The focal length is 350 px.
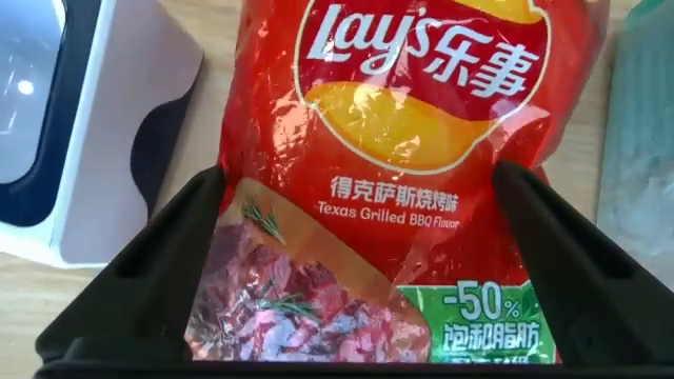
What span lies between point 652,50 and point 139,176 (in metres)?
0.222

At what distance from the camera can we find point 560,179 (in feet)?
0.573

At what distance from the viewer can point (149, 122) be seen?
0.147 m

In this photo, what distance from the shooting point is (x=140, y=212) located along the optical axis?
0.515 feet

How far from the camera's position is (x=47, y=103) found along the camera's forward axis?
115 mm

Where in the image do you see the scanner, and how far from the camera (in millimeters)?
[63,126], 116 millimeters

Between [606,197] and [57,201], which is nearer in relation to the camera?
[57,201]

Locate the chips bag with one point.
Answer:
[400, 158]

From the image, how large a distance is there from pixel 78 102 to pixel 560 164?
210mm

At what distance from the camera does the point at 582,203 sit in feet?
0.557

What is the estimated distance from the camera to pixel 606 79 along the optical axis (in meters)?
0.171

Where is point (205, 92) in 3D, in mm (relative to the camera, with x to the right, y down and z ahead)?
(-70, -51, 185)

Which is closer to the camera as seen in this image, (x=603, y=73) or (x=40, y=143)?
(x=40, y=143)

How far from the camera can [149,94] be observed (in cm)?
14.2

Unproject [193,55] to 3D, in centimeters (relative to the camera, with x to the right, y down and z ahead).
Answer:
(-7.0, -6.5, 16.8)

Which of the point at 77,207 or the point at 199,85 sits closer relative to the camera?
the point at 77,207

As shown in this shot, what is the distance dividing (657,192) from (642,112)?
3.4 cm

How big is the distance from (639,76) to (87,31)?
0.212 metres

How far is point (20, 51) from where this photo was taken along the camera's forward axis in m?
0.117
